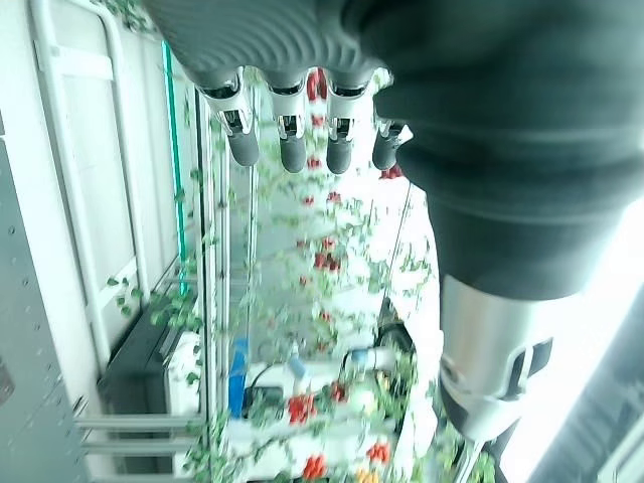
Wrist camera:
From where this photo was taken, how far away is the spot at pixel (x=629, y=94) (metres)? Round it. The spot at pixel (x=629, y=94) sits about 0.05m away.
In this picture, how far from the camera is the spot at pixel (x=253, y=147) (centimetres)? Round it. I'd estimate 17cm.
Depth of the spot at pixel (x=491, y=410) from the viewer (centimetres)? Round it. 8cm.
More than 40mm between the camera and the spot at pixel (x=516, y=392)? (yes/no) Yes.
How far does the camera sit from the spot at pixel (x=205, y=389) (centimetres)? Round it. 95cm or so.
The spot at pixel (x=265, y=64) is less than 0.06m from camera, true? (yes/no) No.
